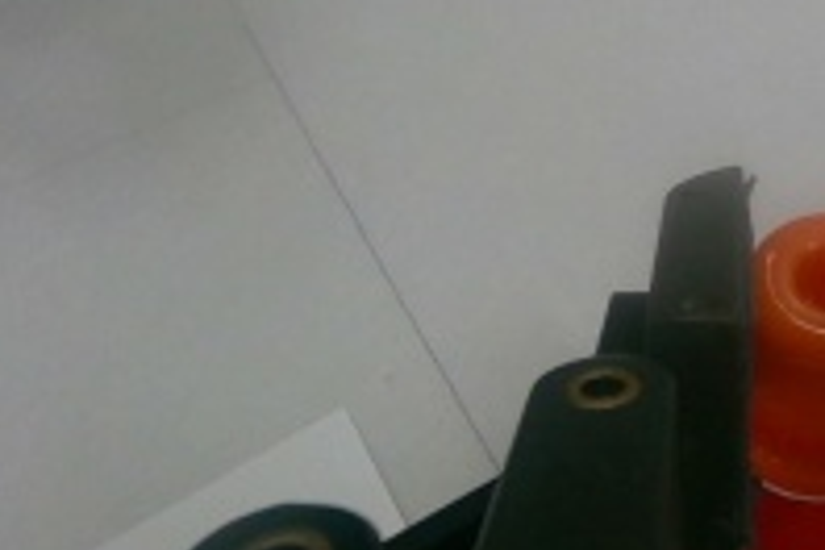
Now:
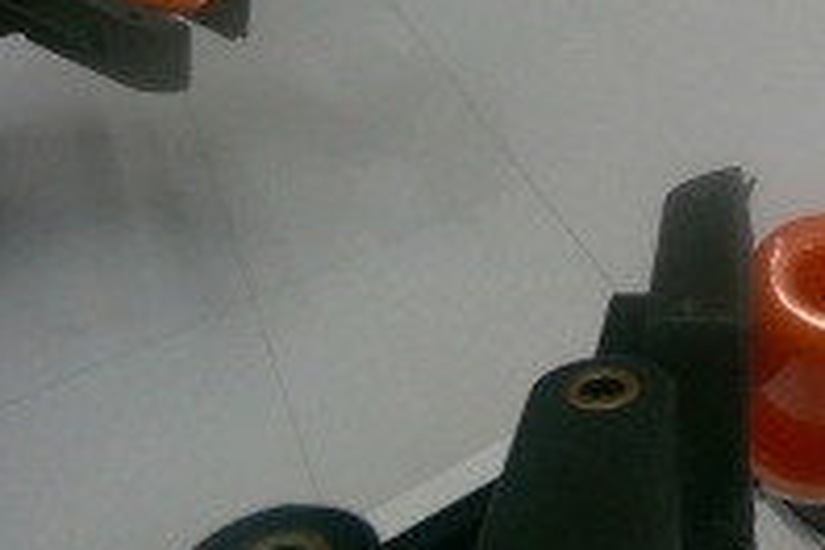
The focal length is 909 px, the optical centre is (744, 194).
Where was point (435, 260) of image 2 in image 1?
[115, 200]
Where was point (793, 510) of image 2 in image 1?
out of view
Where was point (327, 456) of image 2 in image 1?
out of view
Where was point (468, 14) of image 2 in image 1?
out of view
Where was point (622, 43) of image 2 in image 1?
out of view
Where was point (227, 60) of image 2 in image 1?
out of view
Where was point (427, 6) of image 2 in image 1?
out of view
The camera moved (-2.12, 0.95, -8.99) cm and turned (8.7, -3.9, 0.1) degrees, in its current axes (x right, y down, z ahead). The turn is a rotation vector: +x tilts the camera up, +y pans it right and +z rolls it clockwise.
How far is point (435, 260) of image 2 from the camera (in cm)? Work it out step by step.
Match in image 1: (115, 200)
Lens distortion: small
With the camera's turn undone = (115, 200) rotated by (-8.7, 3.9, -0.1) degrees = (196, 337)
Shift in x = 196 - 435 = -239 px
Pixels from centre = 196 - 744 = -548 px
Depth = (focal length * move right - pixels from centre * move ahead) / shift = (909 * (-2.12) - (-548) * (-8.99)) / (-239) = (-1927.08 - 4926.52) / (-239) = -6853.6 / (-239) = 28.7 cm
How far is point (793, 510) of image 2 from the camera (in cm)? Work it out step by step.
Match in image 1: out of view, so can't triangulate
Depth by eye ≈ 20.7 cm
